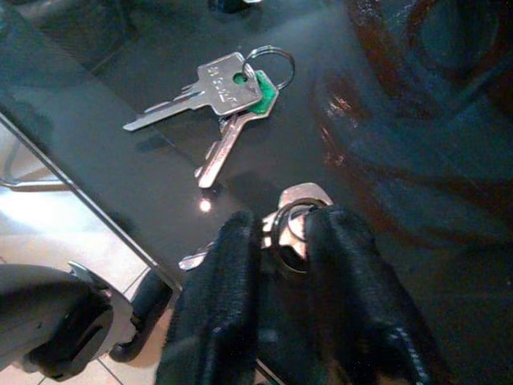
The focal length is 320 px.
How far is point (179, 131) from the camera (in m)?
0.12
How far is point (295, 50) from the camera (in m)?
0.14
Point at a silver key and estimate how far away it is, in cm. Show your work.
Position in the image: (216, 90)
Edge pixels: (123, 127), (254, 74)
Apparent size = sqrt((254 - 123)^2 + (127 - 74)^2) = 141 px
Physical size: about 5.1 cm
Depth = focal length * physical size / apparent size = 320 * 5.1 / 141 = 11.6 cm
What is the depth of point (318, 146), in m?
0.12
